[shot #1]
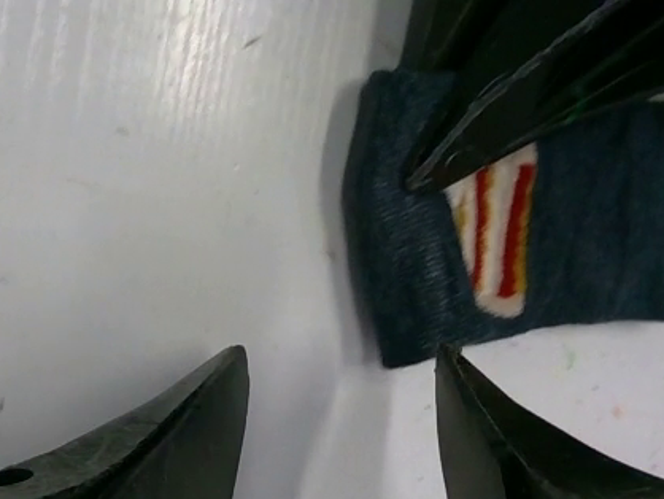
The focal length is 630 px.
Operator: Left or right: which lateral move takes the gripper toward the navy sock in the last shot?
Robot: right
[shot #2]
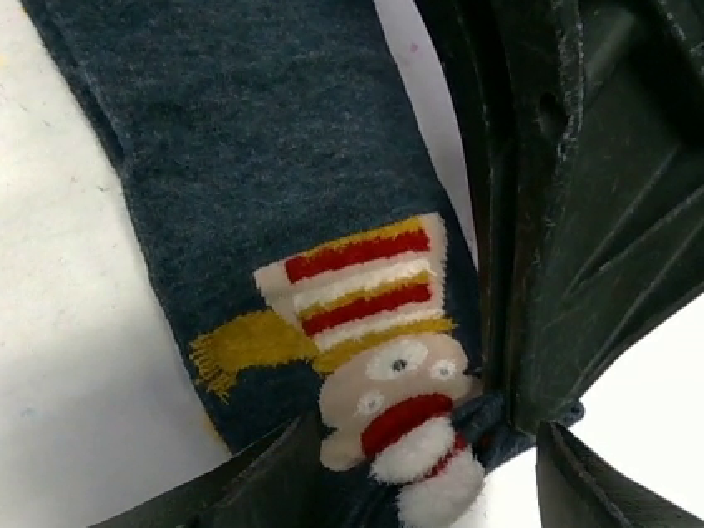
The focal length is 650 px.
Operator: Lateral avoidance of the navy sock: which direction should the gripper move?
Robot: right
